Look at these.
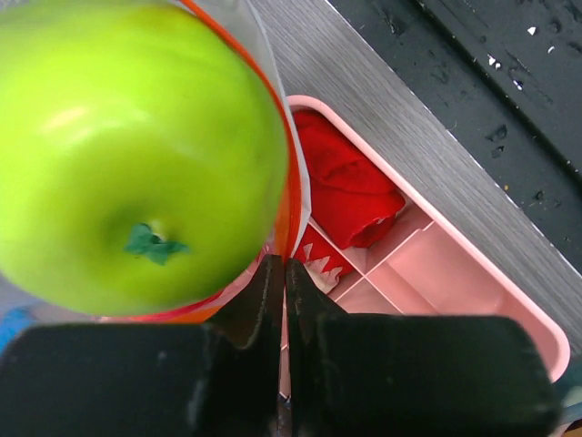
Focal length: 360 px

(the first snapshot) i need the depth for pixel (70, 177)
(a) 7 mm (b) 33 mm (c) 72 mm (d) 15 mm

(c)

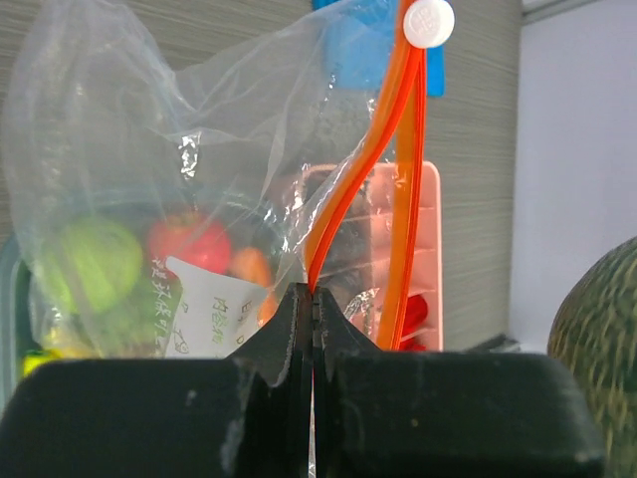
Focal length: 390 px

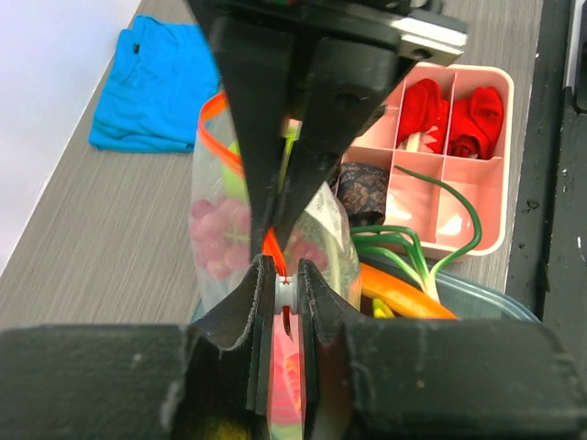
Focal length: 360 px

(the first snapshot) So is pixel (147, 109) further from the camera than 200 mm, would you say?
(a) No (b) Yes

(a)

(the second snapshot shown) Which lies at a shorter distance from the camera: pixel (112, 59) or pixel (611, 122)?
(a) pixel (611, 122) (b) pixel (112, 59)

(b)

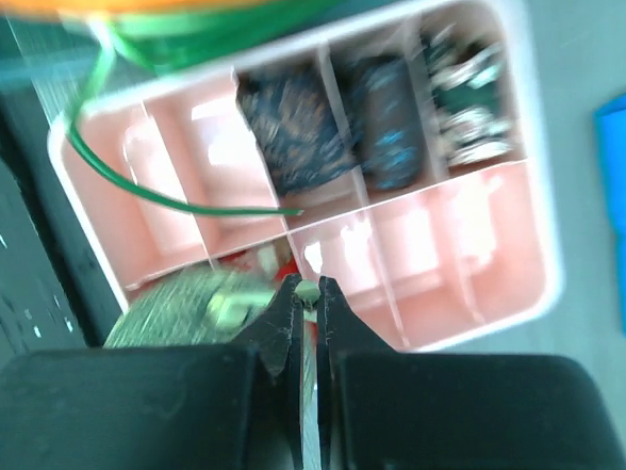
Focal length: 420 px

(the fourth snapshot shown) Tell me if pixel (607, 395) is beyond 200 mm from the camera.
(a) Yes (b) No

(a)

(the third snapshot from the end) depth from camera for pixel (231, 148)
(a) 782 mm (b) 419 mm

(b)

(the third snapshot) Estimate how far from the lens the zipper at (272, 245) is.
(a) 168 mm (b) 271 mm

(a)

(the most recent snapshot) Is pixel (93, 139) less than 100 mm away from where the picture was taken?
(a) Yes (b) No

(b)

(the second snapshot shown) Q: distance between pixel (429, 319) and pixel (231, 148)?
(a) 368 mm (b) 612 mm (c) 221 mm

(a)

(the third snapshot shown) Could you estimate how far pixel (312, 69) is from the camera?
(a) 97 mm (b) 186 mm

(a)

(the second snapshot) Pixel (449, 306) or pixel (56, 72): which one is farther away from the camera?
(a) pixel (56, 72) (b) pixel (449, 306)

(b)

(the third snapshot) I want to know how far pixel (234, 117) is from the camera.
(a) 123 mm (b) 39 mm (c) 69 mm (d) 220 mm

(a)

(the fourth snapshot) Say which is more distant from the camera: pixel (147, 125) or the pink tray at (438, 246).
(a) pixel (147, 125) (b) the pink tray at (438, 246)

(b)

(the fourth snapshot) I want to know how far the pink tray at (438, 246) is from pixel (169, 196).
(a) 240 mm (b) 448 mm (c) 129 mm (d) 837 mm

(a)

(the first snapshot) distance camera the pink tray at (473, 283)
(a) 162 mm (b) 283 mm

(b)

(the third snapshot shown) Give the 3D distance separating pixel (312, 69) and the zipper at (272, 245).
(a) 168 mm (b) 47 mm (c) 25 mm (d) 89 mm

(d)

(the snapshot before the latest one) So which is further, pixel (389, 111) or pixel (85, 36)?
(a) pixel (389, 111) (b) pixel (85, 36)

(b)

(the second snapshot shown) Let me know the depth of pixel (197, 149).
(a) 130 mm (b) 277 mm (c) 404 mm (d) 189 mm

(c)

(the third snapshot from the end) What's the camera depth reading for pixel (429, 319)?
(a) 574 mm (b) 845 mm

(a)

